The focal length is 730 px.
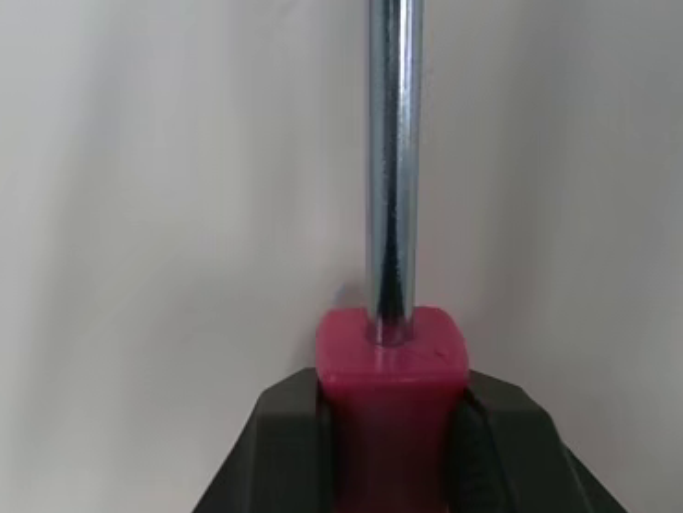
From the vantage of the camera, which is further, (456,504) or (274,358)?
(274,358)

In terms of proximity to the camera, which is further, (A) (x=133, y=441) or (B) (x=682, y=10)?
(A) (x=133, y=441)

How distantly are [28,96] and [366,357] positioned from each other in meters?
0.06

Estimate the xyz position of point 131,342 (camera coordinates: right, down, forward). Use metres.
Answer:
(-0.031, 0.013, 0.106)

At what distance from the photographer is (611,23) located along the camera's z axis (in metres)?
0.08

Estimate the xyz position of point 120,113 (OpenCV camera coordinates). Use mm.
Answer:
(-28, -18, 95)

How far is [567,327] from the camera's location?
0.10 metres

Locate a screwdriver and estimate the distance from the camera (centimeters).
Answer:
[390, 100], 8.1 centimeters

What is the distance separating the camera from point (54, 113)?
3.78 inches

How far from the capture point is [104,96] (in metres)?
0.09

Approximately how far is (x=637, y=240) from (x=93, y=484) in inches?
3.61

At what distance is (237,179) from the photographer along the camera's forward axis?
3.74 inches

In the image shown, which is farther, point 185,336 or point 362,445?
point 185,336

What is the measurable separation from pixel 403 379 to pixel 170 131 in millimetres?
43

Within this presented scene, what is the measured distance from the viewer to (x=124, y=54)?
92 millimetres

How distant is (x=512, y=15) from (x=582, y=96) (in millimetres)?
12

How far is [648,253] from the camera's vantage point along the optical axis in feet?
0.30

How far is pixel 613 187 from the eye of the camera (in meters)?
0.09
